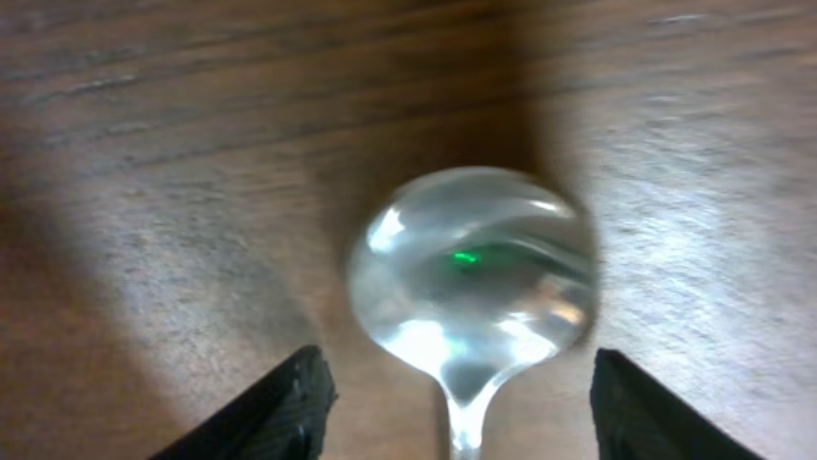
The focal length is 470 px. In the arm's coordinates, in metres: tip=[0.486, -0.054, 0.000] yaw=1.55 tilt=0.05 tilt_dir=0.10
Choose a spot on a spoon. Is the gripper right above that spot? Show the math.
Spoon: at (471, 264)
Spot straight below the gripper: (455, 370)
Error right in the image ≈ 0.002 m
Error up in the image ≈ 0.027 m
Image right, in the arm's axes = (cos(yaw), sin(yaw)) = (cos(1.55), sin(1.55)) = (0.021, 1.000)
Image up, in the arm's axes = (-sin(yaw), cos(yaw)) = (-1.000, 0.021)
Move = error right * image right + error up * image up = 0.002 * (0.021, 1.000) + 0.027 * (-1.000, 0.021) = (-0.027, 0.003) m
New position = tip + move = (0.486, -0.054) + (-0.027, 0.003) = (0.459, -0.051) m
Length of the move = sqrt((-0.027)^2 + 0.003^2) = 0.027 m
Lined up (within 0.02 m)? 0.027 >= 0.02, so no
